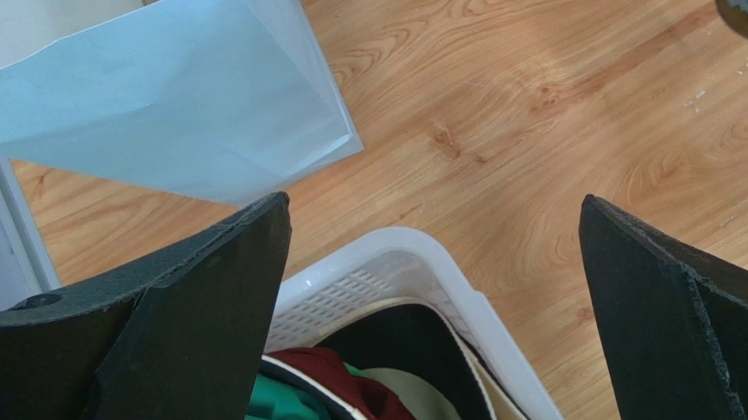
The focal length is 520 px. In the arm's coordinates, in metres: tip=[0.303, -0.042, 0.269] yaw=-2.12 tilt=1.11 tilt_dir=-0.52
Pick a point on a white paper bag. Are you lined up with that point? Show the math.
White paper bag: at (169, 94)
Going straight down, the gripper lands at: (457, 247)
Offset right in the image ~ -0.109 m
Offset up in the image ~ 0.050 m
Image right, in the arm's axes = (cos(yaw), sin(yaw)) = (cos(-2.12), sin(-2.12)) = (-0.522, -0.853)
Image up, in the arm's axes = (-sin(yaw), cos(yaw)) = (0.853, -0.522)
Move = offset right * image right + offset up * image up = -0.109 * (-0.522, -0.853) + 0.050 * (0.853, -0.522) = (0.100, 0.067) m
New position = tip + move = (0.303, -0.042) + (0.100, 0.067) = (0.403, 0.025) m
Length of the move = sqrt(0.100**2 + 0.067**2) = 0.120 m
Lined up (within 0.02 m)? 0.120 >= 0.02, so no
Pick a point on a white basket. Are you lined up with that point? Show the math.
White basket: at (395, 263)
Going straight down, the gripper lands at: (457, 247)
Offset right in the image ~ -0.037 m
Offset up in the image ~ -0.013 m
Image right, in the arm's axes = (cos(yaw), sin(yaw)) = (cos(-2.12), sin(-2.12)) = (-0.522, -0.853)
Image up, in the arm's axes = (-sin(yaw), cos(yaw)) = (0.853, -0.522)
Move = offset right * image right + offset up * image up = -0.037 * (-0.522, -0.853) + (-0.013) * (0.853, -0.522) = (0.008, 0.038) m
New position = tip + move = (0.303, -0.042) + (0.008, 0.038) = (0.311, -0.004) m
Length of the move = sqrt(0.008**2 + 0.038**2) = 0.039 m
Lined up (within 0.02 m)? 0.039 >= 0.02, so no
